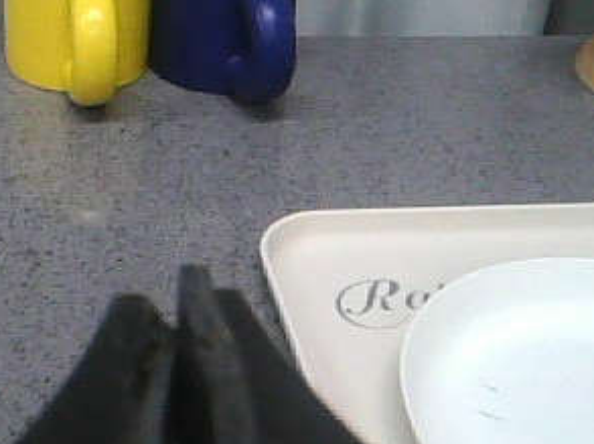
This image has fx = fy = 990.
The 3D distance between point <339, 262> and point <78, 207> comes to 4.9 inches.
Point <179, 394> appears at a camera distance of 4.5 inches.
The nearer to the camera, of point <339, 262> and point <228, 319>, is point <228, 319>.
